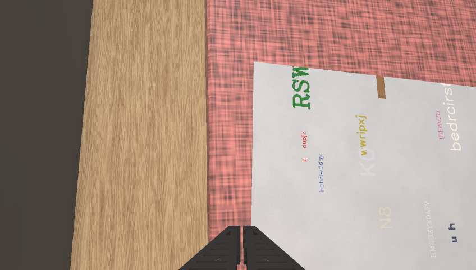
Give the straight-line distance between the sheet of paper seen at (364,169) and the tool tip.
Answer: 12.0 cm
Would the gripper still be short of the spot at (396,209) after advancing 3.8 cm in the direction it points? (Y/N)
Answer: Y
How far in the gripper's pointing direction does the spot at (301,17) lie beyond the fingertips?
Answer: 11.1 cm
How far is the spot at (396,209) displaced sideways from the gripper fingers?
Answer: 11.2 cm to the right
